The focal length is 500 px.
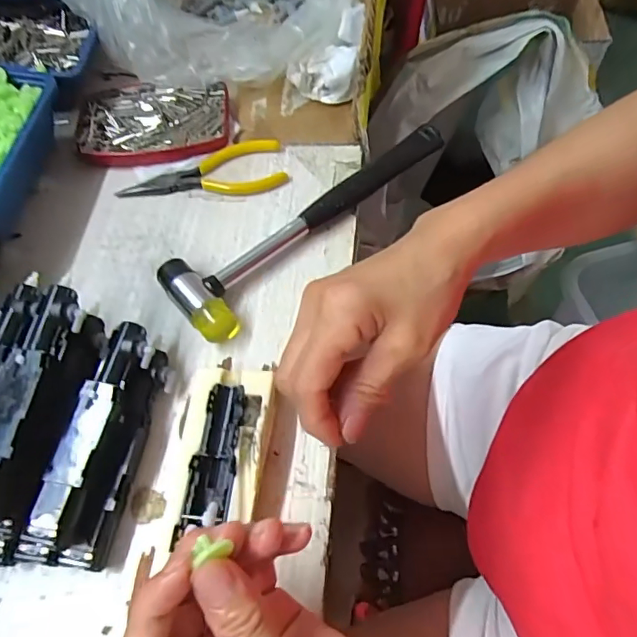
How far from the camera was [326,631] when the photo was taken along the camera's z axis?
20.6 centimetres

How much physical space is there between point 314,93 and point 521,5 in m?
0.923

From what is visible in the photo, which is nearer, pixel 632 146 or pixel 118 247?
pixel 632 146

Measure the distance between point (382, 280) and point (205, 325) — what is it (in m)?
0.134

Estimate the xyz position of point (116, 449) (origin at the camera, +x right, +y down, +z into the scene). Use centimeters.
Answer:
(-10.8, 7.1, 26.8)

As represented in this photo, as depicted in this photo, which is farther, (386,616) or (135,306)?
(386,616)

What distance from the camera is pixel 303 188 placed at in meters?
0.379

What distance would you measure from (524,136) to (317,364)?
1.769ft

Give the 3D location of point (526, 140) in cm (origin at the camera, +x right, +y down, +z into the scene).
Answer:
(25.9, -22.1, 62.0)

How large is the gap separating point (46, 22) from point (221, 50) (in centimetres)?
17.0

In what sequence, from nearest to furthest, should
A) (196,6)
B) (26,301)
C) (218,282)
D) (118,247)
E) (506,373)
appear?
(26,301) → (218,282) → (118,247) → (506,373) → (196,6)

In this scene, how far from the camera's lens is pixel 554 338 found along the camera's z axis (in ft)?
1.389

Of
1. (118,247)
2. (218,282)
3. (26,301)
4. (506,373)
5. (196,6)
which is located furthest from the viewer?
(196,6)

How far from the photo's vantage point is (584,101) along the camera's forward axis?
61.9cm

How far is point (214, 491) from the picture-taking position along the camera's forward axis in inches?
10.24

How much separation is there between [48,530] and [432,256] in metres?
0.222

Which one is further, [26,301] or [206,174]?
[206,174]

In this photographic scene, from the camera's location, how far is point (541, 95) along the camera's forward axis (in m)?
0.584

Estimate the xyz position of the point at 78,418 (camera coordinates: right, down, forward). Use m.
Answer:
(-0.125, 0.052, 0.260)

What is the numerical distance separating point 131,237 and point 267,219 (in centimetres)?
10.0

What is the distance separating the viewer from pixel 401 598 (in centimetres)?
42.2

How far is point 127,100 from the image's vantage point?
42.3 cm

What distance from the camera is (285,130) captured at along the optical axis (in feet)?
1.320
